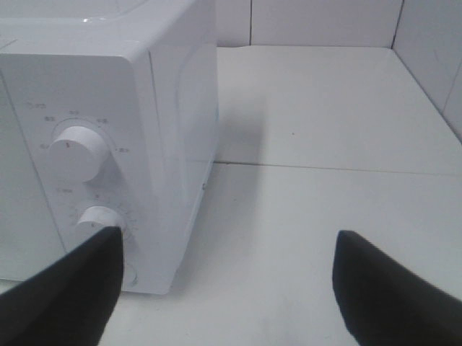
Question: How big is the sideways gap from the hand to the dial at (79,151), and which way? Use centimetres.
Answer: 10.6 centimetres left

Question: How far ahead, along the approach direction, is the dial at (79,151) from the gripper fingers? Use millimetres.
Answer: roughly 143 millimetres

